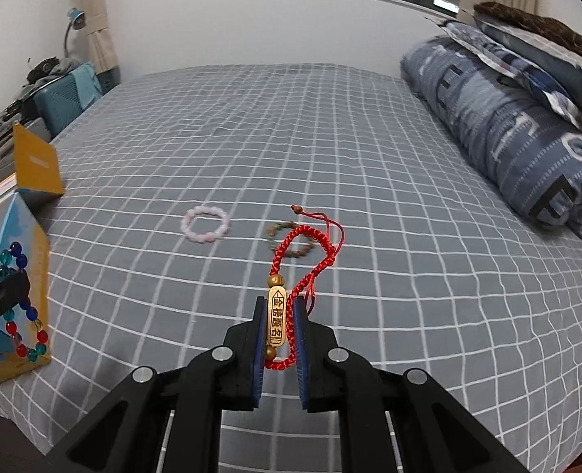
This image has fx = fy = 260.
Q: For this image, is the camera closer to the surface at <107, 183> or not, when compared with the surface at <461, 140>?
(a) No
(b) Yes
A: (b)
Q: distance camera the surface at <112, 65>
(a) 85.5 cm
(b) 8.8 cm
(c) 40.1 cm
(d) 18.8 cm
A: (a)
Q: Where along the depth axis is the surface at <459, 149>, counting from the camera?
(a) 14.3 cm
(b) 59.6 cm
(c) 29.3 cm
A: (b)
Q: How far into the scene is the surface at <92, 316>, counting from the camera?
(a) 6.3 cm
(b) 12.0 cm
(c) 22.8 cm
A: (c)
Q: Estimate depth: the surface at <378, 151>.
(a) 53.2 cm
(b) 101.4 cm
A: (a)
